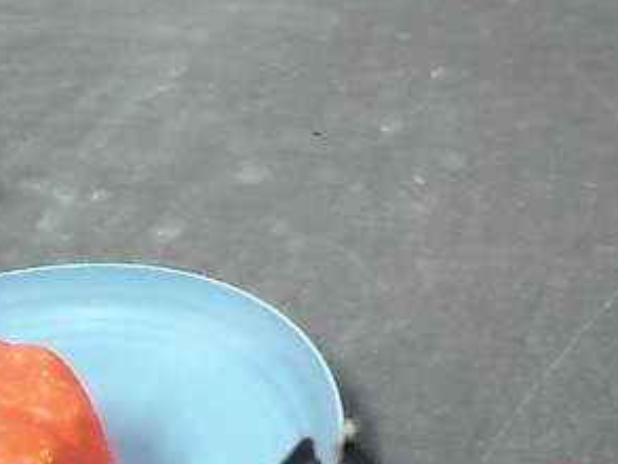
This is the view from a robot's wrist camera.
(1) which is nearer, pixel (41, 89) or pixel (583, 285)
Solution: pixel (583, 285)
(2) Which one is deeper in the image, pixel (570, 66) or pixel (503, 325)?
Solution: pixel (570, 66)
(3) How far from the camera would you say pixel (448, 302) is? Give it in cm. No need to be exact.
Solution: 37
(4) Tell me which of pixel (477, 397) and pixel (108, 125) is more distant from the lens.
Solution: pixel (108, 125)
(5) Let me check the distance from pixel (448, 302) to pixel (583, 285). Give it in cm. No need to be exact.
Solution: 5
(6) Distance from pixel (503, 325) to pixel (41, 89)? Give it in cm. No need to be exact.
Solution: 36
